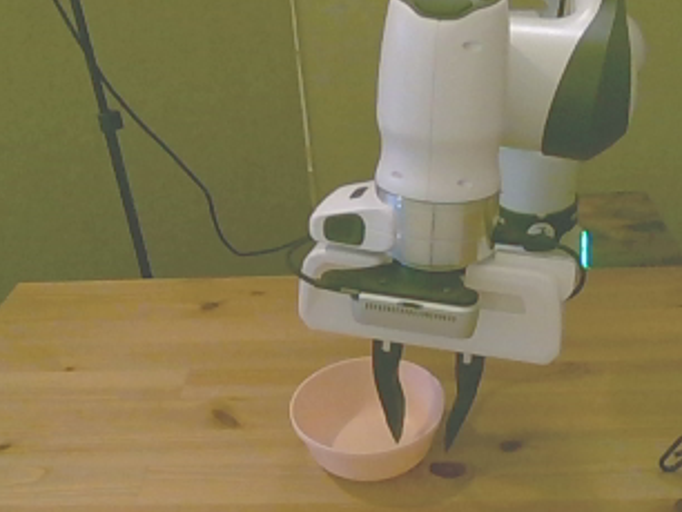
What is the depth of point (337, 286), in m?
0.651
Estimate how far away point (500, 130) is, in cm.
57.3
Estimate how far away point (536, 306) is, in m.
0.618
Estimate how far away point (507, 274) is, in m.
0.613
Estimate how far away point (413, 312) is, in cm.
64.5
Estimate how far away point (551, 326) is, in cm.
62.2
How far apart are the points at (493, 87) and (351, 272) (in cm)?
17.3
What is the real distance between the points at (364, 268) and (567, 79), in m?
0.192
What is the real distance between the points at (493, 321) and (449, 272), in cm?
5.0
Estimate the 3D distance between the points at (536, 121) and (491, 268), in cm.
10.9
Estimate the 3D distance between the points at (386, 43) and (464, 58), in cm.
5.3
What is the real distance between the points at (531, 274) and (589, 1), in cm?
20.5
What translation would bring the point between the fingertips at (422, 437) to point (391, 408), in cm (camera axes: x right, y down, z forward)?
-2.5, -2.5, -1.9
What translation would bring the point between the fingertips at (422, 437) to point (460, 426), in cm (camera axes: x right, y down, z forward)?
2.9, -1.2, -2.7
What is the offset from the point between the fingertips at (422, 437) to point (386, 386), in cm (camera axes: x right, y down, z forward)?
-2.8, -4.3, -2.8
